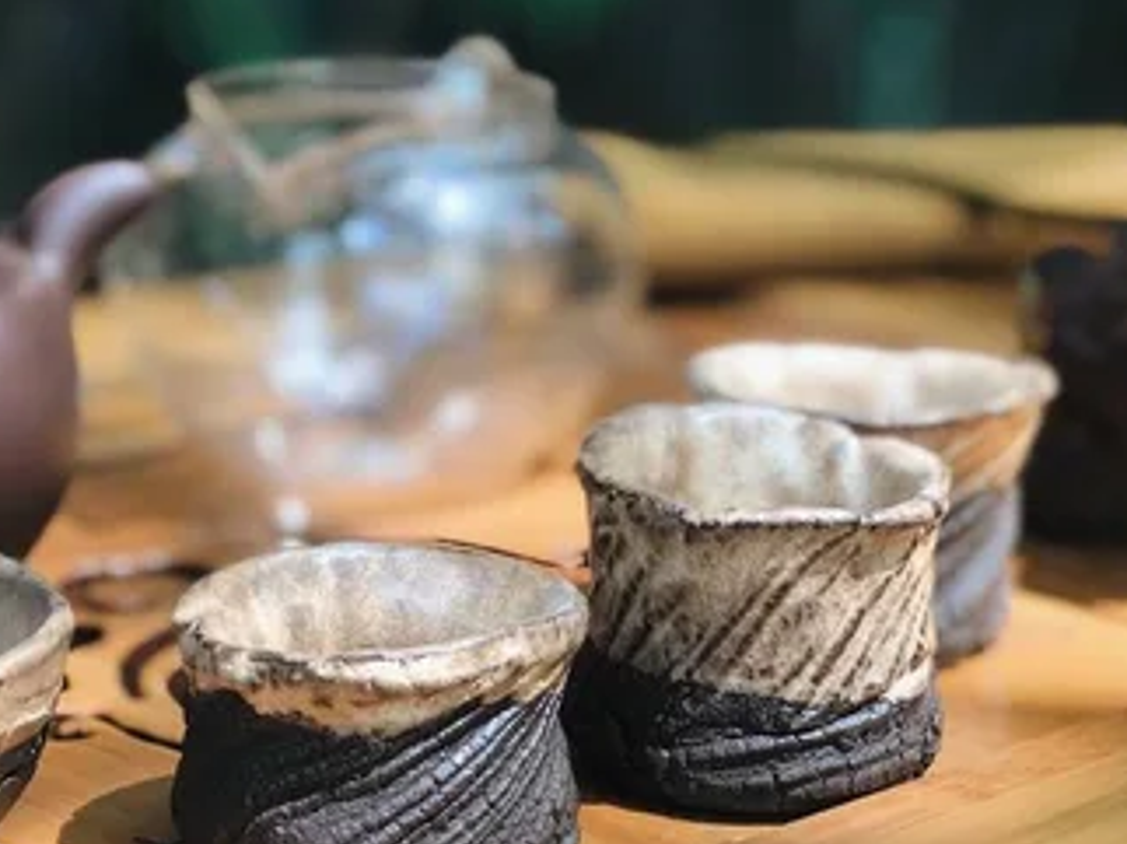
Does the glass teapot at pixel (369,285) surpass 200 mm in width?
Answer: No.
What gripper opening do I need for the teapot spout (mm)?
Answer: 17
Measure the width of the tall ceramic cup at pixel (757,611) from the image. [mm]
Answer: 60
Figure out whether the teapot spout or the tall ceramic cup at pixel (757,611) is nearer the camera.
Answer: tall ceramic cup
